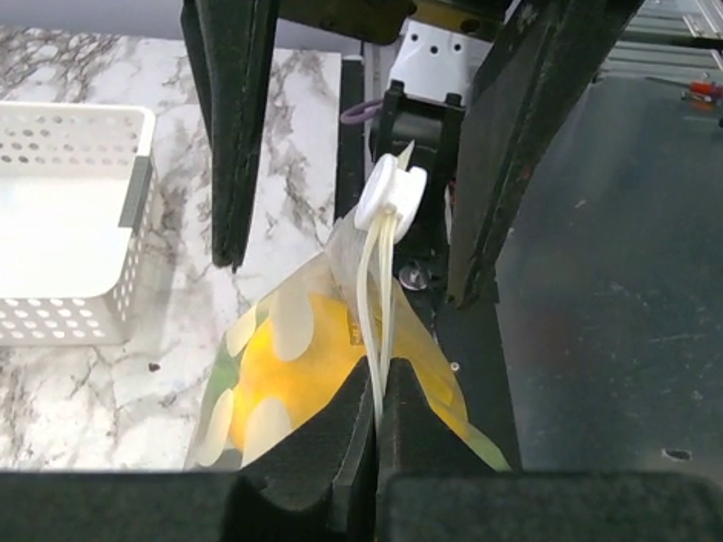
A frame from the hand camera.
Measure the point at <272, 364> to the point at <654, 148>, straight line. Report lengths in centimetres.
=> about 66.7 centimetres
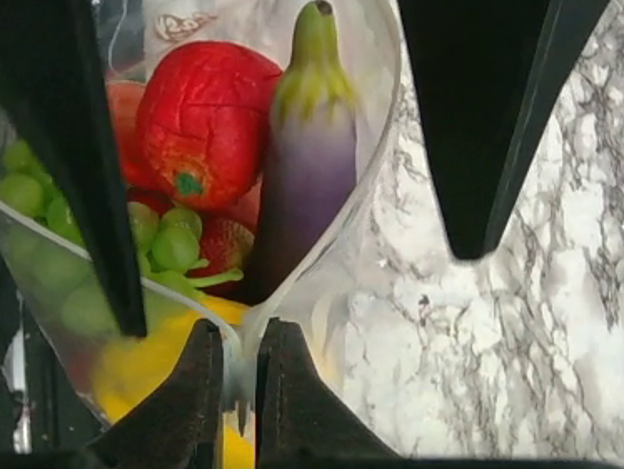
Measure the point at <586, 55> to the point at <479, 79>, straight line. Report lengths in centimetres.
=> about 50.6 centimetres
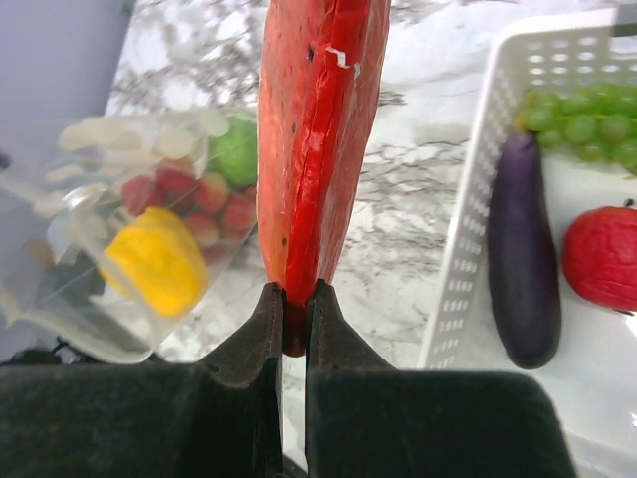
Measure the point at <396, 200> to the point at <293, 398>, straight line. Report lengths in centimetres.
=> about 33.9 centimetres
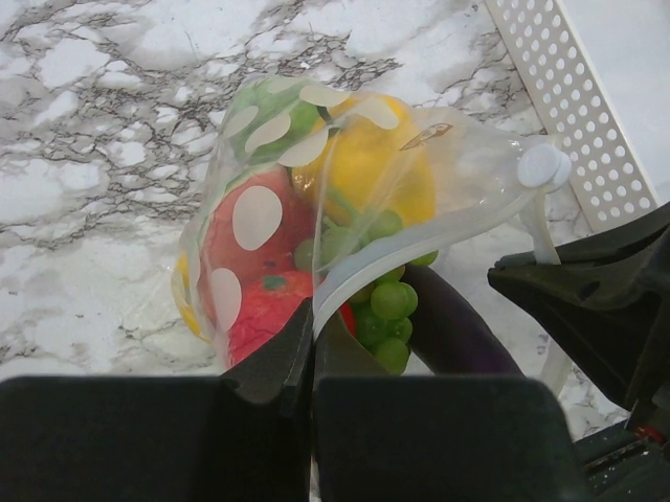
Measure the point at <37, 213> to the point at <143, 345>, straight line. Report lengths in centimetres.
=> about 13.9 centimetres
